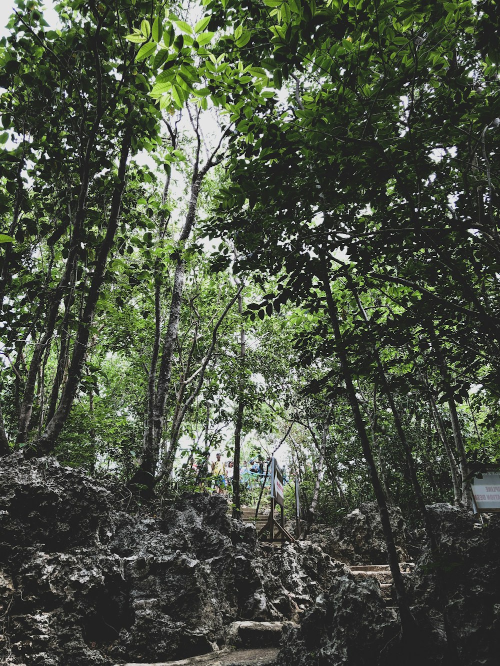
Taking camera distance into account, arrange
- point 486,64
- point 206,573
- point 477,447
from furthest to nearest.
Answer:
point 477,447 > point 206,573 > point 486,64

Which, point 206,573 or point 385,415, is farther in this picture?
point 385,415

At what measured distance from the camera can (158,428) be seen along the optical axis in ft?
25.6

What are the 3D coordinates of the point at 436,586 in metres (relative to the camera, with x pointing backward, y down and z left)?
(-4.49, 2.95, -2.17)

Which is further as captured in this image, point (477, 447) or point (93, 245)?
point (477, 447)

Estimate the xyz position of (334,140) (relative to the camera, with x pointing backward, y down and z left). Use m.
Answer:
(-2.82, -1.40, -0.62)

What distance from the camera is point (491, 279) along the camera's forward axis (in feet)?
15.3

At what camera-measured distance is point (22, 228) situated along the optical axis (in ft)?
16.0

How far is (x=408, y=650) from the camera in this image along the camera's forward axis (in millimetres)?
3553

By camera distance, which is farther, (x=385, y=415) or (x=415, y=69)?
(x=385, y=415)

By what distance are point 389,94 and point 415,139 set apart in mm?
670

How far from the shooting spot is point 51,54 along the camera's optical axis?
3.85 m

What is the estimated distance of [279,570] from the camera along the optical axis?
8.24 meters

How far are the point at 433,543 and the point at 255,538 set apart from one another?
4.33m

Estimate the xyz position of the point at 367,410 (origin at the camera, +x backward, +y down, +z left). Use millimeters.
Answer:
(-9773, 1972, -2977)

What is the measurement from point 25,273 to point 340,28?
156 inches

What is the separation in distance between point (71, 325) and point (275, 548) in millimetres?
9144

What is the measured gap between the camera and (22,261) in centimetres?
497

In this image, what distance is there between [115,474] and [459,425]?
330 inches

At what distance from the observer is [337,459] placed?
18125 mm

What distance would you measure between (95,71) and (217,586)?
23.3 feet

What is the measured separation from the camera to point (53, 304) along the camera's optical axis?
4238 millimetres

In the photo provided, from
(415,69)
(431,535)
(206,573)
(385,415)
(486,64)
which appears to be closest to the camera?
(415,69)
